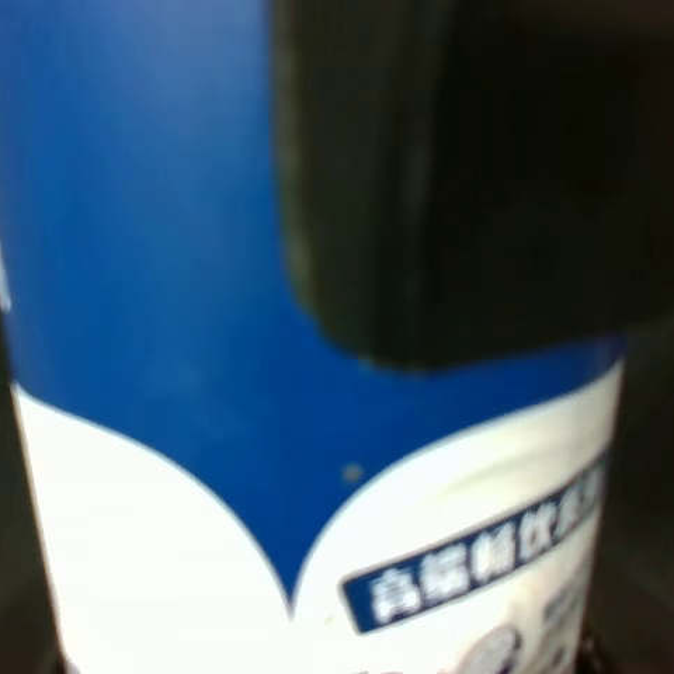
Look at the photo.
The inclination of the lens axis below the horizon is 65 deg.
